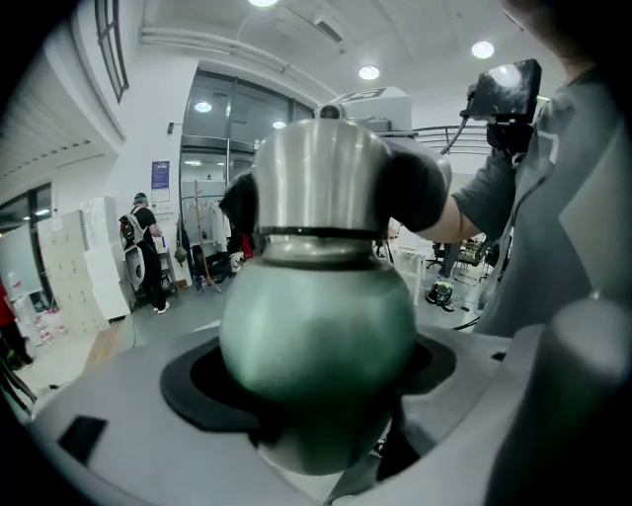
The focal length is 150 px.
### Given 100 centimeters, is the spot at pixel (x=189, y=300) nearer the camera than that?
No

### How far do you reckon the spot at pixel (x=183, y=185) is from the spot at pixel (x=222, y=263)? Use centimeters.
165.2 centimeters

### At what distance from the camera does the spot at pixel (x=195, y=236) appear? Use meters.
2.346 meters

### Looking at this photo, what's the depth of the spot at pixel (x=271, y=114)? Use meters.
2.974 meters

